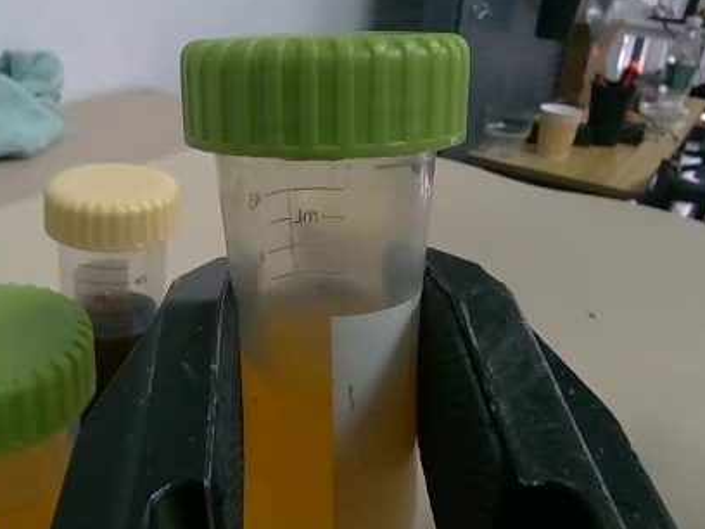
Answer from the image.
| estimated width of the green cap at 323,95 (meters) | 0.012 |
